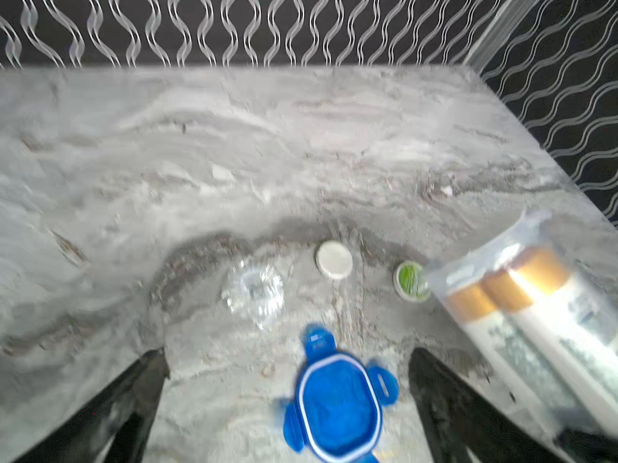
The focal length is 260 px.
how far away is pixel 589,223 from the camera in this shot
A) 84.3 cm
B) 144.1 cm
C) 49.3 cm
C
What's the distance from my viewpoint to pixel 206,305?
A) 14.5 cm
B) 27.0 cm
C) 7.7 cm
B
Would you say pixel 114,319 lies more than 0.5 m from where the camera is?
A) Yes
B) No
B
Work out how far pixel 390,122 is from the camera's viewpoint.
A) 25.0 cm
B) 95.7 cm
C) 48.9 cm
C
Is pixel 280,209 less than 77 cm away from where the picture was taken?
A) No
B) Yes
B
